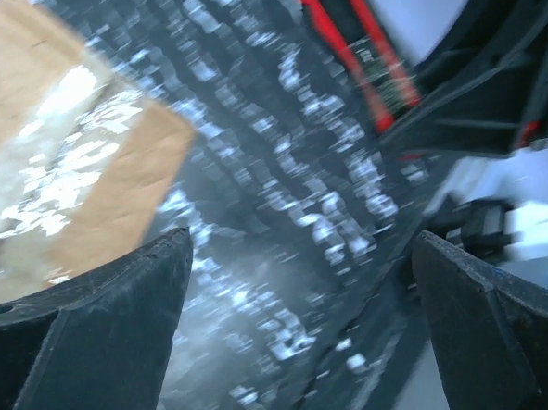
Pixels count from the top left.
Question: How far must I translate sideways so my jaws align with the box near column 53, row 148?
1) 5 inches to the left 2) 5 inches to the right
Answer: 1

